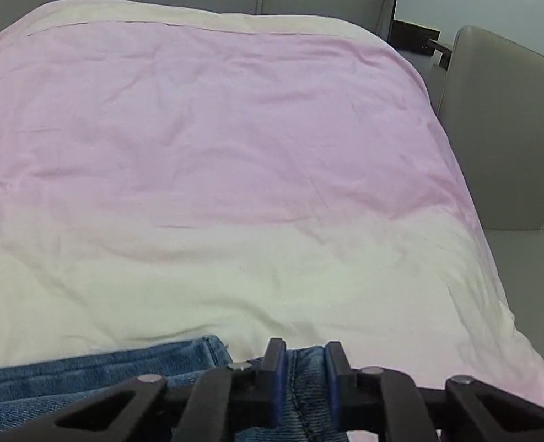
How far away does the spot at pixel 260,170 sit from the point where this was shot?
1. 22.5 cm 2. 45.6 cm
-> 2. 45.6 cm
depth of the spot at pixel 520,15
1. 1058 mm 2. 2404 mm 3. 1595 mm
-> 1. 1058 mm
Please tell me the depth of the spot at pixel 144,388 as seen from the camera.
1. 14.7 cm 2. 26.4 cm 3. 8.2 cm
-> 3. 8.2 cm
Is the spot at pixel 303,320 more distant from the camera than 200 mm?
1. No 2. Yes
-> 2. Yes
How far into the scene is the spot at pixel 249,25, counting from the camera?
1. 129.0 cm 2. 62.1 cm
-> 2. 62.1 cm
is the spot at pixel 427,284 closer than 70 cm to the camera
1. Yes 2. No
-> 1. Yes
